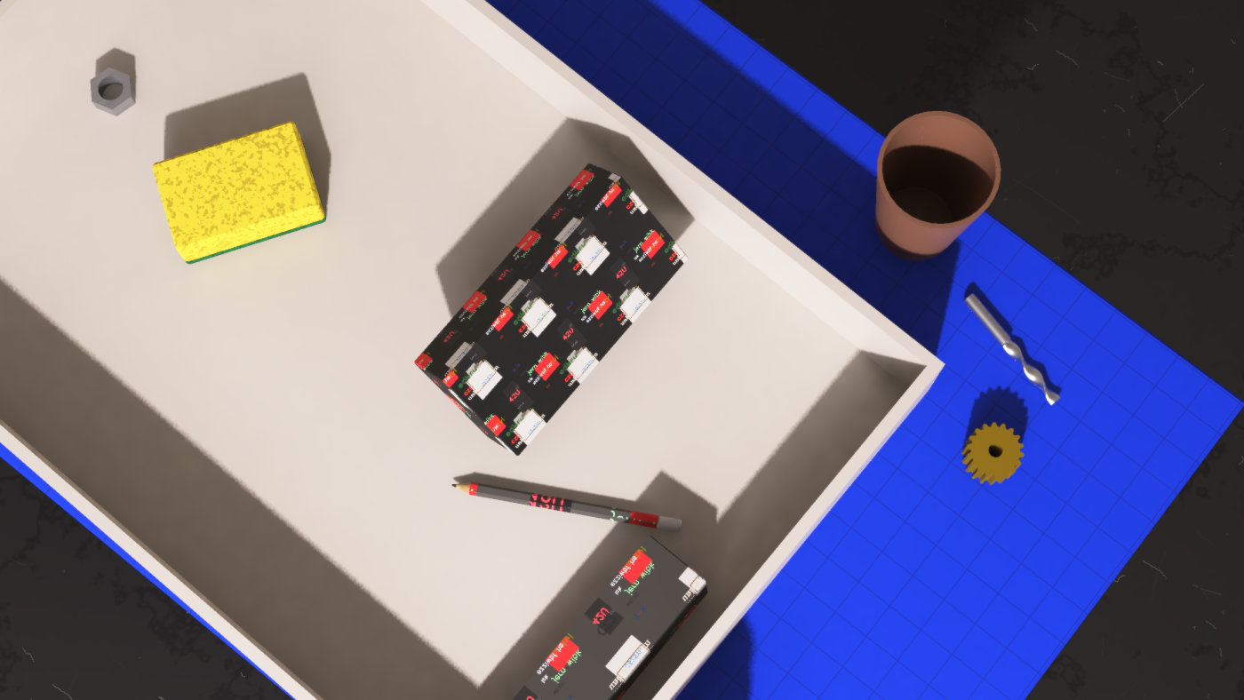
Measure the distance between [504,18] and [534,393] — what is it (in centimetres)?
23.7

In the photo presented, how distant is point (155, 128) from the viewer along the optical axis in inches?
55.49

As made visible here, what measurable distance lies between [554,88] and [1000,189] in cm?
105.0

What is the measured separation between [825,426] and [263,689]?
1020 millimetres

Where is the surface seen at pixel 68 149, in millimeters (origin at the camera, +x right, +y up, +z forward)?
(-362, 131, 1406)

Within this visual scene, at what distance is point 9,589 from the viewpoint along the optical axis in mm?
2227

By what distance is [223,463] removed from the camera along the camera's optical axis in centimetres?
135.8

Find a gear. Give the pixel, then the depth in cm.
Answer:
(998, 445), 134.2 cm

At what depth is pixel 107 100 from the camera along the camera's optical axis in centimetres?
140.0

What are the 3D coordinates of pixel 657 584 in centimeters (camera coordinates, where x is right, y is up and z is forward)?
(2.1, -14.1, 129.8)

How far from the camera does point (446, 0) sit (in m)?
1.384

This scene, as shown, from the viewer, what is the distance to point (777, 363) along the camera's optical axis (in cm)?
137.1

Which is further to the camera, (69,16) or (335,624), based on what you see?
(69,16)

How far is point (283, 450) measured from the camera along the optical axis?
1.360 metres

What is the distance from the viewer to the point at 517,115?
1.411m

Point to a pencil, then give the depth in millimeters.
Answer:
(570, 506), 1343 millimeters

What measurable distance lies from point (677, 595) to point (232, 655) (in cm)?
102.6
